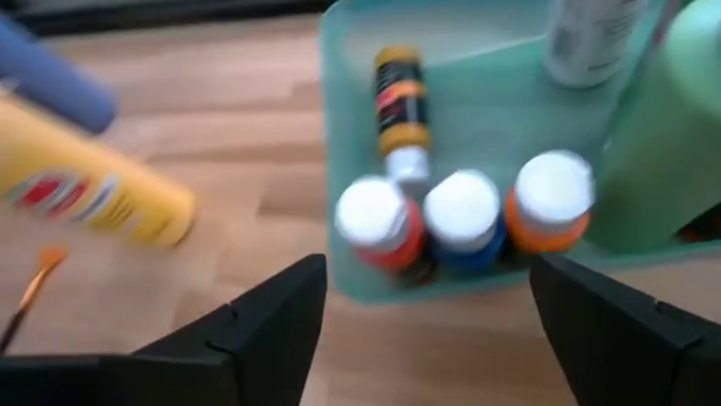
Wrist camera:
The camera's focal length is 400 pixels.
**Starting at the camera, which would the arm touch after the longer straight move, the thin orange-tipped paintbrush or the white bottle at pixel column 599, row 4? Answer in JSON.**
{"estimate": "the thin orange-tipped paintbrush"}

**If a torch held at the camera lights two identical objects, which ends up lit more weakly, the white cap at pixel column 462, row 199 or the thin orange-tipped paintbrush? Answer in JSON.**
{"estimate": "the thin orange-tipped paintbrush"}

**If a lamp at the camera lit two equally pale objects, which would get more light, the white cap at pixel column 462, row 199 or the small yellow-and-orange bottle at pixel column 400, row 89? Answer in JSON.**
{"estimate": "the white cap"}

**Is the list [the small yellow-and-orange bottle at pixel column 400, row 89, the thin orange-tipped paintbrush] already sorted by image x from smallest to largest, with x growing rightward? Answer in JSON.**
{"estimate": "no"}

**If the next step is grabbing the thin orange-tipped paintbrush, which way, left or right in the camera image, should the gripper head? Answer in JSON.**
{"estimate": "left"}

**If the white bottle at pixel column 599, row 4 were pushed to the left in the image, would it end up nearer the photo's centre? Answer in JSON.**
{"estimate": "yes"}

